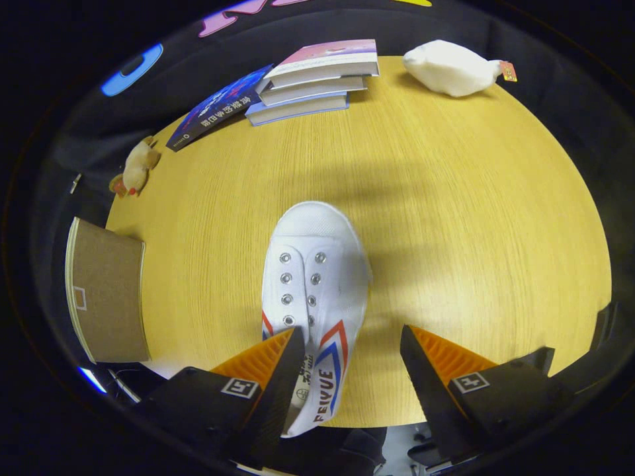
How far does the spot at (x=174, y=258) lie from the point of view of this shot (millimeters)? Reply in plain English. The spot at (x=174, y=258) sits 282 mm from the camera.
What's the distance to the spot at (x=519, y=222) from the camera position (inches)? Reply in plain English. The spot at (x=519, y=222) is at a depth of 5.8 in.
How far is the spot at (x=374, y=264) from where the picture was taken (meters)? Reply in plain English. Looking through the camera, the spot at (x=374, y=264) is about 0.187 m away.
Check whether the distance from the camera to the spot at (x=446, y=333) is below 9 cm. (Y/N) N
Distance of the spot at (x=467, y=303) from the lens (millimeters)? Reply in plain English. Relative to the camera, the spot at (x=467, y=303) sits at a depth of 147 mm.
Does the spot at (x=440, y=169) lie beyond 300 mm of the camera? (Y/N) N
